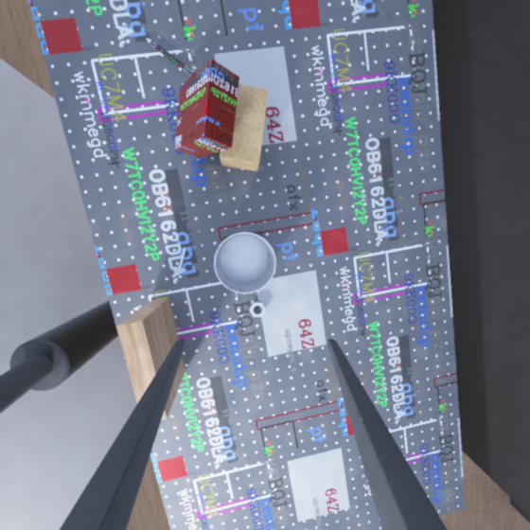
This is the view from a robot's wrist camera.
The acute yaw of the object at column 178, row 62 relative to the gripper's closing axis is 33 deg.
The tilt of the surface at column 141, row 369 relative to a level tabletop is 0 deg.
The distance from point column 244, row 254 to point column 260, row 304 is 9.3 centimetres.
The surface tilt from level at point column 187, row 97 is 54 deg.
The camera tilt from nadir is 9 deg.
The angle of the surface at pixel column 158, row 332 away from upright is 0 deg.
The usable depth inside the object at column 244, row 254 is 7.0 centimetres.
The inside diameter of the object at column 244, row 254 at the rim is 8.8 centimetres.
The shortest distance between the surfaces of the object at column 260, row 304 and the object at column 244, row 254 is 3.5 centimetres.
